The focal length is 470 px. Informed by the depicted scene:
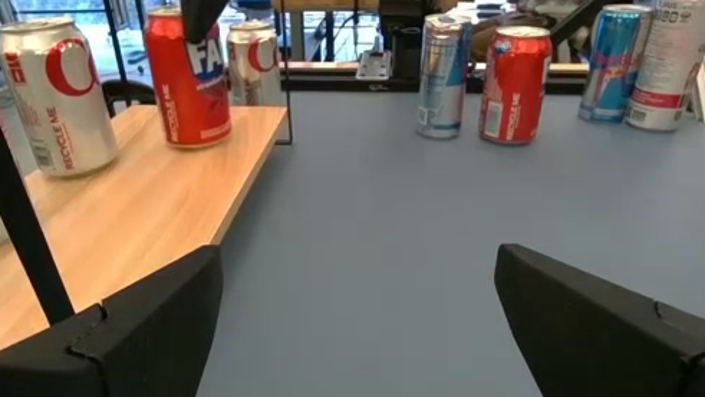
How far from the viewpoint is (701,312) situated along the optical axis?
315mm

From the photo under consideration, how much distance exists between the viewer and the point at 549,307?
90 mm

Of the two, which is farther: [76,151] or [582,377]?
[76,151]

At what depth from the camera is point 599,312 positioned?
0.251 feet

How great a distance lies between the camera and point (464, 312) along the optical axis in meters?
0.31

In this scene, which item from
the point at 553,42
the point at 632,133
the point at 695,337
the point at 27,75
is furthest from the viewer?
the point at 553,42

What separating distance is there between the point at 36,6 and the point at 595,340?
198.30 inches

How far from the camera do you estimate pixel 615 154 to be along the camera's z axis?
52.2 centimetres

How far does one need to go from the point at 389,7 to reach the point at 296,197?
35.9 cm

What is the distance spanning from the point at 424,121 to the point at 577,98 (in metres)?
0.27

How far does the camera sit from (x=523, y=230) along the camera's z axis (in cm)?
39.5

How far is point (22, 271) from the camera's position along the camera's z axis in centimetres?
26.6

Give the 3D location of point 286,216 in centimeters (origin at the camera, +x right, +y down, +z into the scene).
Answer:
(-6.0, 1.6, 41.1)

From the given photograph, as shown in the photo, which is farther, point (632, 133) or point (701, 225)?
point (632, 133)

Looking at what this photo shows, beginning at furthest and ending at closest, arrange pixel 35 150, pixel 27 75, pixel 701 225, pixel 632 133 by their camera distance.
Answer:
pixel 632 133, pixel 701 225, pixel 35 150, pixel 27 75

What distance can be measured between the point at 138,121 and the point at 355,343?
1.157 ft

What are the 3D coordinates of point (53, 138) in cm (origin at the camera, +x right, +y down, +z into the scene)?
(-23.3, -4.6, 34.2)

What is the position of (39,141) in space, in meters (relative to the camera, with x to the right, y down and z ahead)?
(-0.246, -0.044, 0.343)

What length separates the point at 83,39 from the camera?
0.35 metres

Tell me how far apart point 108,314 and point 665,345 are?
0.08m

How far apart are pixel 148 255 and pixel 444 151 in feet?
1.14

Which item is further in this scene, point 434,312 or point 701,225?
point 701,225

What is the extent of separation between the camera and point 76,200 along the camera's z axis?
1.121 feet
